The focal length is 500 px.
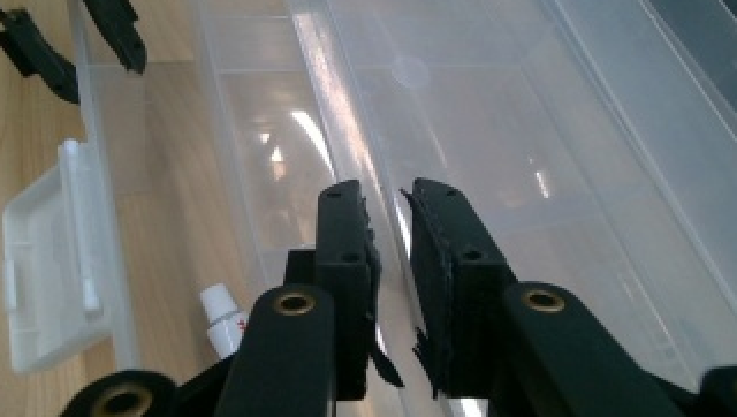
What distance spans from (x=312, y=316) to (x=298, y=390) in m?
0.013

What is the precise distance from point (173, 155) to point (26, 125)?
0.079 metres

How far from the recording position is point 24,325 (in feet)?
0.576

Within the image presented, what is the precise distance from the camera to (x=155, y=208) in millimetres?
269

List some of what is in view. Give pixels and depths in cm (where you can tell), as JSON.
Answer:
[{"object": "latch", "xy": [54, 266], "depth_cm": 18.2}, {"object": "box", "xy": [342, 107]}]

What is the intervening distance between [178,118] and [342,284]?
257 millimetres

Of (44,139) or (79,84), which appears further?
(44,139)

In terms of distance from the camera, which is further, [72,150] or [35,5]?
[35,5]

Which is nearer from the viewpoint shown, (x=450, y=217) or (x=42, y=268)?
(x=450, y=217)

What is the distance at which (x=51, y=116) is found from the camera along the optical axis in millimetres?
271

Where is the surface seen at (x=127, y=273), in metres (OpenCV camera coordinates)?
(-0.122, 0.033, 0.249)

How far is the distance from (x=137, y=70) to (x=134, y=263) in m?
0.101

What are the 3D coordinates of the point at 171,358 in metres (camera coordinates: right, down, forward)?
(-0.095, 0.072, 0.239)

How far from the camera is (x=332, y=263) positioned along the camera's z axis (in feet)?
0.259

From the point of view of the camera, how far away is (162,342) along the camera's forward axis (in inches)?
9.48

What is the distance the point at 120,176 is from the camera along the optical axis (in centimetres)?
26.9

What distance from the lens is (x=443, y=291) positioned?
0.263ft

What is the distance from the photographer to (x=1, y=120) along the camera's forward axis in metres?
0.259
